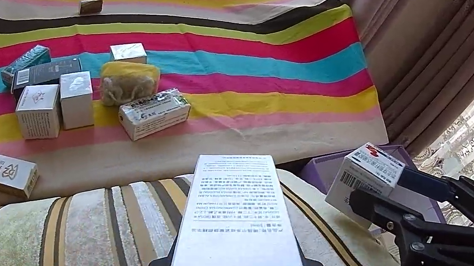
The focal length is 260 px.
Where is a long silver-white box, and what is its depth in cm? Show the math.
Location: (235, 224)
Edges: (177, 239), (295, 239)
Size in the image = 295 - 177 = 118 px
Real size ~ 4.1 cm
Depth = focal length * real size / size in the image = 260 * 4.1 / 118 = 9.0 cm
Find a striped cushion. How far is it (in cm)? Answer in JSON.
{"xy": [28, 257], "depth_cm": 10.2}
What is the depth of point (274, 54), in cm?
49.4
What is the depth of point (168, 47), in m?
0.376
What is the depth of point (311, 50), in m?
0.528
